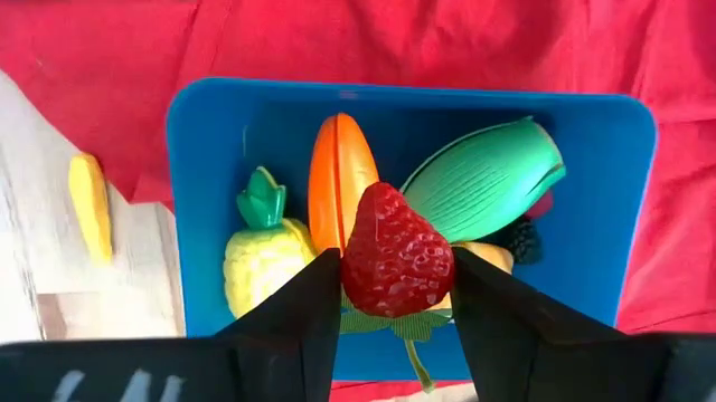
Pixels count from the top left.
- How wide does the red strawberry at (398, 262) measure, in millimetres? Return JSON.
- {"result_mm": 29}
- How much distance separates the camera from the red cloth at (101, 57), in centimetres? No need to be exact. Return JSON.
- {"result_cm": 18}
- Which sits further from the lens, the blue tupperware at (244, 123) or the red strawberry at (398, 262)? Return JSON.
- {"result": "blue tupperware"}
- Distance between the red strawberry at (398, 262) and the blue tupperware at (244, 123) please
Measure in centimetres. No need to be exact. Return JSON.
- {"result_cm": 13}
